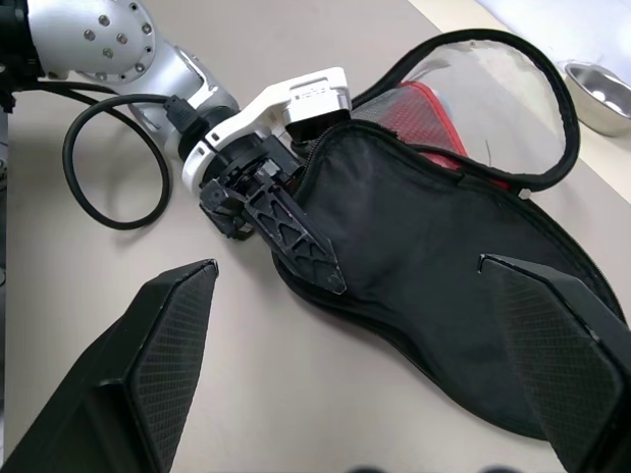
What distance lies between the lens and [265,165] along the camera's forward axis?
0.773 feet

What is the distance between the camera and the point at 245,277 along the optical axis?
0.276 meters

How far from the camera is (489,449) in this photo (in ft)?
0.842

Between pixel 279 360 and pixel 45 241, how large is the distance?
16.5 cm

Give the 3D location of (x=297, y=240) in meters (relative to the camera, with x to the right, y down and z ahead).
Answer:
(-0.010, 0.002, 0.224)

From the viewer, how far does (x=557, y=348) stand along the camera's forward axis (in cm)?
7.4

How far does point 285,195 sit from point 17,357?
0.169 m

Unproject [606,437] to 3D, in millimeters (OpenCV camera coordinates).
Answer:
(46, 32, 63)

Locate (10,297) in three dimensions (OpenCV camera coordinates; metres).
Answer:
(-0.174, 0.035, 0.223)

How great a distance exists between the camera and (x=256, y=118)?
0.244m

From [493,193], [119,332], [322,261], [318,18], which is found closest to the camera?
[119,332]

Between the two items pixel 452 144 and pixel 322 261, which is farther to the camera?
pixel 452 144

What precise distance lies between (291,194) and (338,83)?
0.078m

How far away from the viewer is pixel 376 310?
10.86 inches

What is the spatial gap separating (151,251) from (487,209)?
259 mm

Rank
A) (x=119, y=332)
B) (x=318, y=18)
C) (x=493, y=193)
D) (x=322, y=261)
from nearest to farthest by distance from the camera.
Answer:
(x=119, y=332) < (x=322, y=261) < (x=493, y=193) < (x=318, y=18)

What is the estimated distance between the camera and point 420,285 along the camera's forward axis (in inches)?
11.47

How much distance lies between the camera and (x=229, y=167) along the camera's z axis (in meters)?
0.234

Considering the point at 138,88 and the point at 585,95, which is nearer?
the point at 138,88

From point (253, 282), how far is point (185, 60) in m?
0.156

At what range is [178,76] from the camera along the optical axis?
261 mm

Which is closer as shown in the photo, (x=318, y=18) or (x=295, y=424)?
(x=295, y=424)

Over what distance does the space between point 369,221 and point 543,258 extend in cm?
16.0
